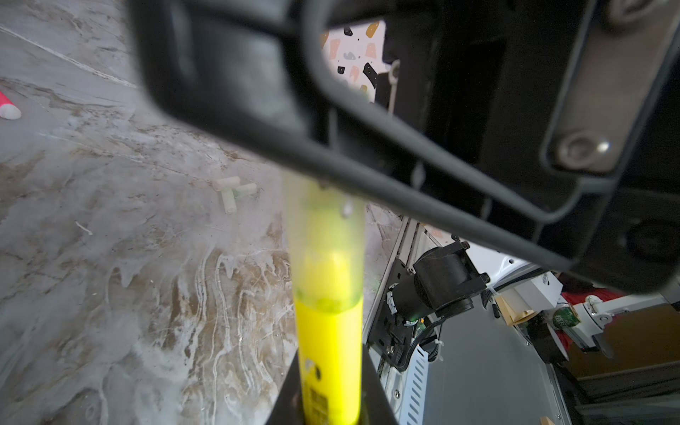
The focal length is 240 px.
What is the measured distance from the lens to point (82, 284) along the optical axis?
8.18 inches

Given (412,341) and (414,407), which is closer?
(414,407)

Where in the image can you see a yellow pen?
(329,331)

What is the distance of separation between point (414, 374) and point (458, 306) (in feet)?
0.421

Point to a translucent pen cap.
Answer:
[326,236]

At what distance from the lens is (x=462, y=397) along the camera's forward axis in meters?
0.404

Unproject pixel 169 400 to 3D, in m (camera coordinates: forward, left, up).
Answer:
(0.200, 0.140, -0.139)

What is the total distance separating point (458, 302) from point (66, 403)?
39.2 cm

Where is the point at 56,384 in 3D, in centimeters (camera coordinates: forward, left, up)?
(17.1, 20.2, -10.8)

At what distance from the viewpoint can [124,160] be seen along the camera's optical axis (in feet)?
0.944

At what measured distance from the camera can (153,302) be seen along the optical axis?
0.753 feet

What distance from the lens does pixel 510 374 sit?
53.1 centimetres

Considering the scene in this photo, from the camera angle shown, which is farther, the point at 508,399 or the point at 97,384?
the point at 508,399

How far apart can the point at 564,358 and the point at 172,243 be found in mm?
943

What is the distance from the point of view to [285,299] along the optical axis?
1.021 ft

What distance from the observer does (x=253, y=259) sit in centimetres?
31.6

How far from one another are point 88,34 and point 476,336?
2.832 ft

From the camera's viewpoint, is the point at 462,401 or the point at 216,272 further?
the point at 462,401

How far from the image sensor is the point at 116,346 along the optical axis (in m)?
0.199
